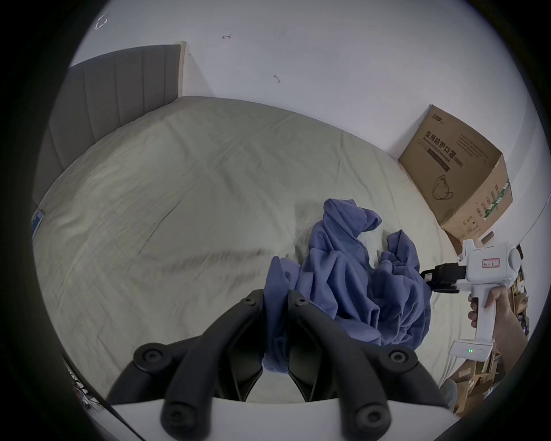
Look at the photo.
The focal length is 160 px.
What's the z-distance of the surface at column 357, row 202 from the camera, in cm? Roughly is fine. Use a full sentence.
The distance between the lens and the surface at column 357, row 202 is 37 centimeters.
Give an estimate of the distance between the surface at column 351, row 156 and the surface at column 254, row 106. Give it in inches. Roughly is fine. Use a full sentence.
The surface at column 254, row 106 lies at a distance from the surface at column 351, row 156 of about 21 inches.
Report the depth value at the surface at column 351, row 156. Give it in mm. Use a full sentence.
The z-distance from the camera to the surface at column 351, row 156 is 562 millimeters.
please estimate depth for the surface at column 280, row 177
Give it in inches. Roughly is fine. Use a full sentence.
The surface at column 280, row 177 lies at roughly 14 inches from the camera.
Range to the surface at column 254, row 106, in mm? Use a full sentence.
The camera sees the surface at column 254, row 106 at a depth of 697 millimeters.
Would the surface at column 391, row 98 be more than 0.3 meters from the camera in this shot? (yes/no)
yes
